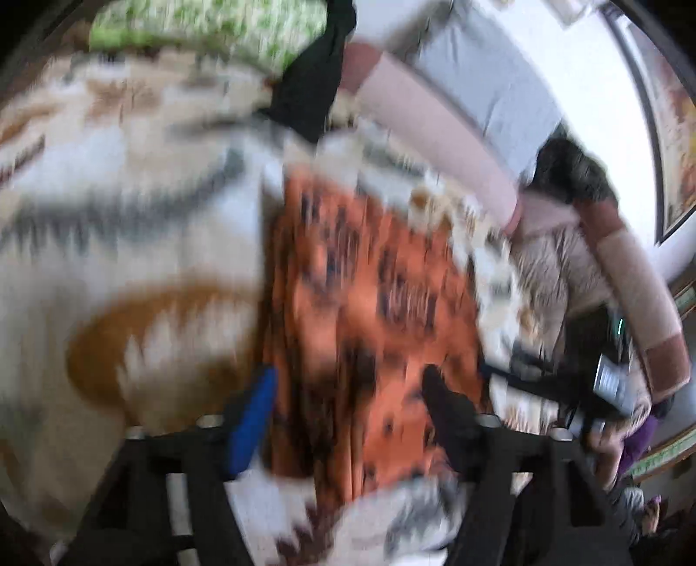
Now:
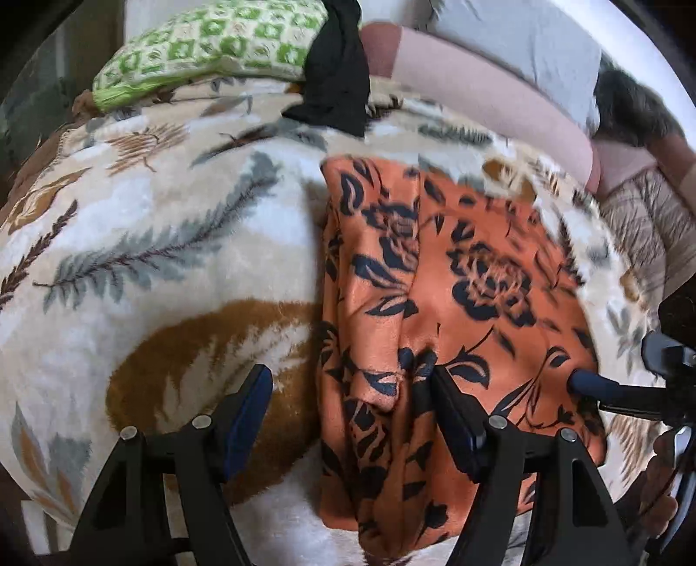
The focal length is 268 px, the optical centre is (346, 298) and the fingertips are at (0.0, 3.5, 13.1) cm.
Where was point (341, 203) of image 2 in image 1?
[300, 217]
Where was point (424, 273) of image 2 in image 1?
[356, 286]
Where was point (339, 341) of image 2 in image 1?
[286, 328]
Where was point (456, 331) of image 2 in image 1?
[377, 337]
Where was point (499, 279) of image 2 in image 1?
[412, 298]
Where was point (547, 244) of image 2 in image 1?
[454, 272]
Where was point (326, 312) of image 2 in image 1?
[274, 303]
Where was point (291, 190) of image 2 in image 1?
[251, 185]
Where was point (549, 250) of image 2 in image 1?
[455, 278]
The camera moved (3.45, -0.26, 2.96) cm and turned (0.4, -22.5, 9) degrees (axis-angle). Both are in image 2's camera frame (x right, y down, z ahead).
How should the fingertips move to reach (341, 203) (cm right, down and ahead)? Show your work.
Same point in image 1: (300, 217)
Lens distortion: small
Corrected for the turn = (300, 217) rotated by (-0.4, 22.5, -9) degrees = (394, 219)
Parallax in x = 394 − 341 = 53 px
Pixels from centre = 394 − 346 = 48 px
Depth = (focal length × move right − pixels from centre × move ahead) ÷ parallax = (268 × 3.45 − 48 × 2.96) ÷ 53 = (924.6 − 142.08) ÷ 53 = 782.52 ÷ 53 = 14.8 cm
Right of the camera ≈ -0.3 cm
Down from the camera ≈ -5.5 cm
From the fingertips = (right, down, depth) − fingertips = (-0.3, -5.5, 14.8) − (0.0, 3.5, 13.1) = (-0.3, -9.0, 1.7) cm
Would closing now pinch that exact spot? no
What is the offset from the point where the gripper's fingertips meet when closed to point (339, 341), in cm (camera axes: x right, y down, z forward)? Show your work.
Same point in image 1: (286, 328)
Lens distortion: small
Corrected for the turn = (286, 328) rotated by (-0.4, 22.5, -9) degrees = (398, 330)
Parallax in x = 398 − 339 = 59 px
Pixels from centre = 398 − 346 = 52 px
Depth = (focal length × move right − pixels from centre × move ahead) ÷ parallax = (268 × 3.45 − 52 × 2.96) ÷ 59 = (924.6 − 153.92) ÷ 59 = 770.68 ÷ 59 = 13.1 cm
Right of the camera = (x − centre x) × depth ÷ focal length = (339 − 346) × 13.1 ÷ 268 = -0.3 cm
Down from the camera = (y − centre y) × depth ÷ focal length = (341 − 298) × 13.1 ÷ 268 = 2.1 cm
From the fingertips = (right, down, depth) − fingertips = (-0.3, 2.1, 13.1) − (0.0, 3.5, 13.1) = (-0.3, -1.4, 0.0) cm
Would closing now pinch that exact spot? maybe
